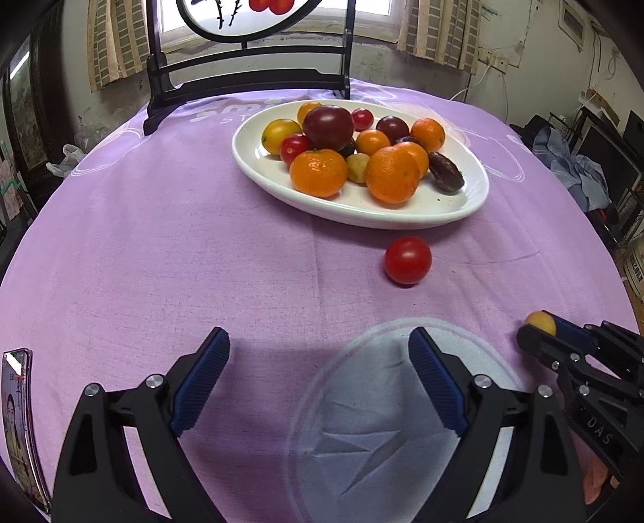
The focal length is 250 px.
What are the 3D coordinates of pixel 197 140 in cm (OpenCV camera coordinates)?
(-15.3, -15.8, 25.9)

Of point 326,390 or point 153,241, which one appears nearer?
point 326,390

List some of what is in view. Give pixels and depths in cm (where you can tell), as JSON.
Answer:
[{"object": "white oval plate", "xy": [463, 209], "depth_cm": 14.8}, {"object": "phone-like card", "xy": [18, 423]}, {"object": "red tomato", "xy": [407, 260], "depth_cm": 13.8}]

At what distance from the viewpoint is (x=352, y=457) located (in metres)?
0.094

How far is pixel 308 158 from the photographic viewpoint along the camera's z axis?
6.68 inches

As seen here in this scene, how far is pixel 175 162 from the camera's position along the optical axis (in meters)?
0.230

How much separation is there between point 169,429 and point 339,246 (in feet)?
0.478

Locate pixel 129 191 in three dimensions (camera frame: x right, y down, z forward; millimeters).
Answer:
(-202, -79, 200)

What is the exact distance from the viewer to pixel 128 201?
0.624 feet

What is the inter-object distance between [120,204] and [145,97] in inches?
42.74

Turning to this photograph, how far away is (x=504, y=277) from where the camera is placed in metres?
0.163

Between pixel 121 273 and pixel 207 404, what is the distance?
12.0cm

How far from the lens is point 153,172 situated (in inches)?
8.64

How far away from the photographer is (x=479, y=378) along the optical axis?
2.69 inches

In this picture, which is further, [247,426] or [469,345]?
[469,345]

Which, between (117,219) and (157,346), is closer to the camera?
(157,346)

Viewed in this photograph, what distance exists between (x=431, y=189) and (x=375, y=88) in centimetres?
36.1

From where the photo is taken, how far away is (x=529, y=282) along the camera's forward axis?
0.161 metres
